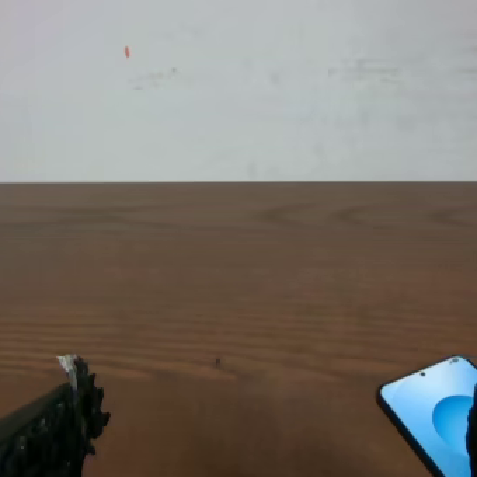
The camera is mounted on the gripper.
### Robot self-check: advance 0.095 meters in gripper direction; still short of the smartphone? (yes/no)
Yes.

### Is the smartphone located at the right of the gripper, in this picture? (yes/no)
Yes.

